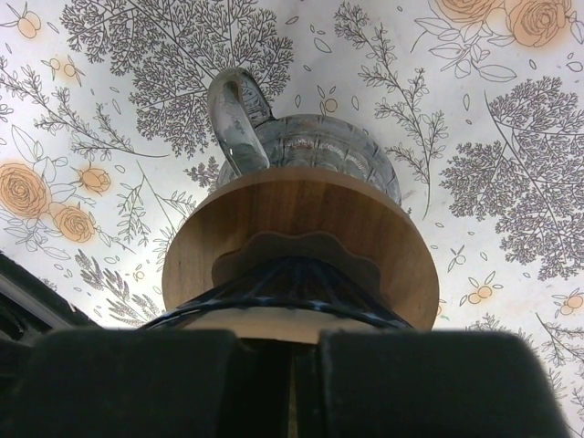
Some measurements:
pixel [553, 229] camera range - 22.4 cm
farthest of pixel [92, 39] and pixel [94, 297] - pixel [94, 297]
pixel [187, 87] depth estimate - 21.1 cm
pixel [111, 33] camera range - 20.3 cm
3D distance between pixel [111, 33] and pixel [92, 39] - 1.3 cm
